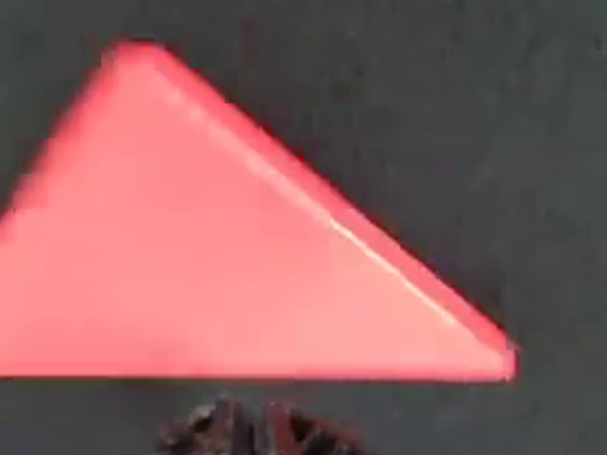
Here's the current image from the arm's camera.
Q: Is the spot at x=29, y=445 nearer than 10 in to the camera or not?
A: Yes.
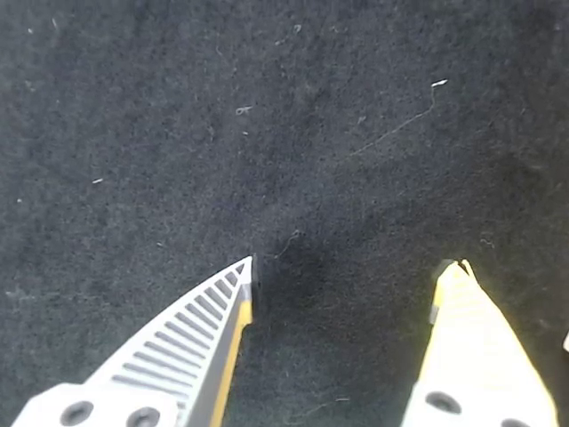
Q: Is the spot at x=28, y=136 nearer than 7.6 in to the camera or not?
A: Yes.
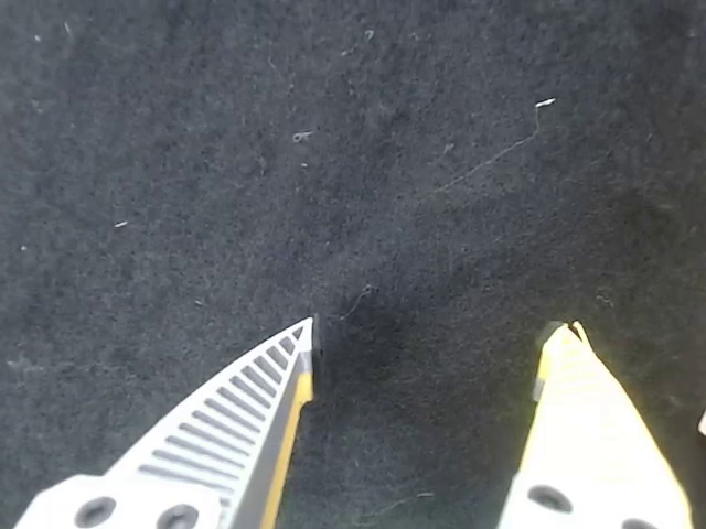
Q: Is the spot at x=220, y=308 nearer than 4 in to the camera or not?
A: No.
